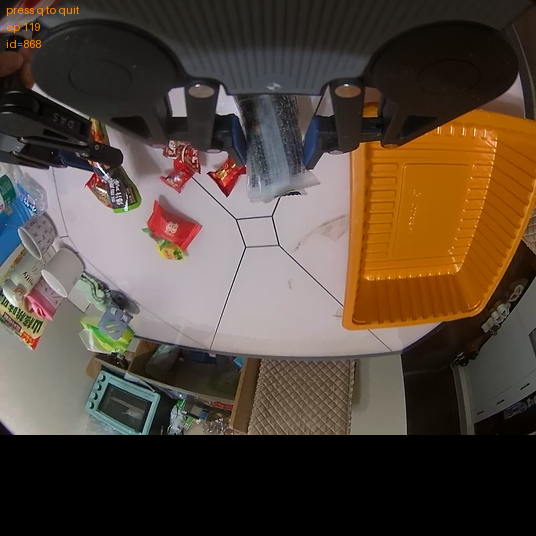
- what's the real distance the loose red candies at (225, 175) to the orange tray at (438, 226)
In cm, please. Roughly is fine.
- 26 cm
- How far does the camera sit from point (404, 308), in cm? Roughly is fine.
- 29 cm
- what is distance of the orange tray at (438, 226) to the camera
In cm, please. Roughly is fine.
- 26 cm
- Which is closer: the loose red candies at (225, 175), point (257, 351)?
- the loose red candies at (225, 175)
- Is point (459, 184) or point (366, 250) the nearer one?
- point (459, 184)
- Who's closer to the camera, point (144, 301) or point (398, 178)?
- point (398, 178)
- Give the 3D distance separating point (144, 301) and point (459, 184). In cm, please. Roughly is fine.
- 60 cm
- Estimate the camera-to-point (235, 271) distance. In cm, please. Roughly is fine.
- 36 cm
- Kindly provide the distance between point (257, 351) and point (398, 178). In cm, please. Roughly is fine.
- 48 cm
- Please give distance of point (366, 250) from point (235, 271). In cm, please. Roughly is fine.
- 19 cm
